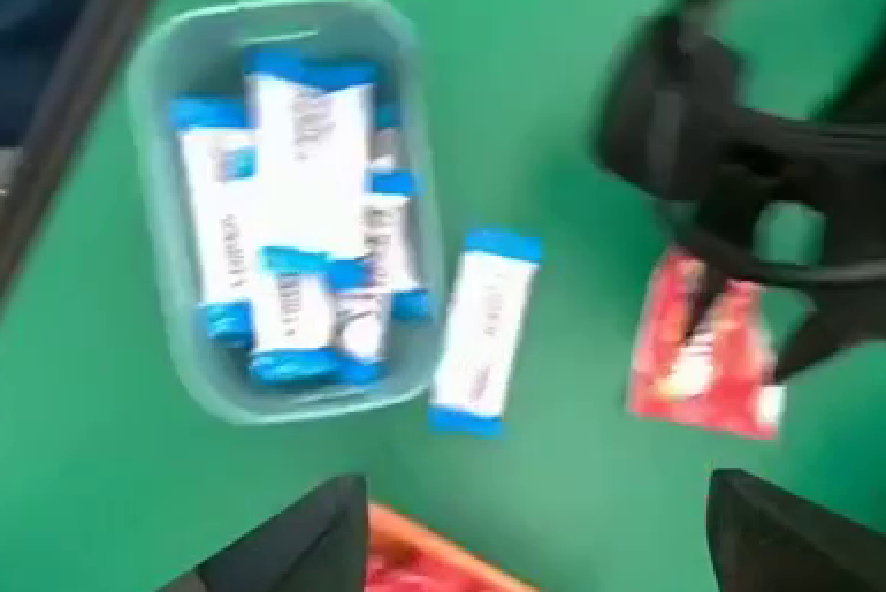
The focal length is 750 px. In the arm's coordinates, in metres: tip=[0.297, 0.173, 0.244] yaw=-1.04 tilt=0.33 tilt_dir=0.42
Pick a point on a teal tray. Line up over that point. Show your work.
Teal tray: pixel (281, 199)
Spot straight below the gripper: (465, 416)
Offset right in the image ≈ -0.076 m
Offset up in the image ≈ 0.091 m
Image right, in the arm's axes = (cos(yaw), sin(yaw)) = (cos(-1.04), sin(-1.04)) = (0.506, -0.862)
Image up, in the arm's axes = (-sin(yaw), cos(yaw)) = (0.862, 0.506)
Move = offset right * image right + offset up * image up = -0.076 * (0.506, -0.862) + 0.091 * (0.862, 0.506) = (0.040, 0.112) m
Target = tip + move = (0.297, 0.173) + (0.040, 0.112) = (0.337, 0.285) m
Length of the move = sqrt(0.040^2 + 0.112^2) = 0.119 m
Lined up to begin with (within 0.02 m)? 0.119 >= 0.02, so no
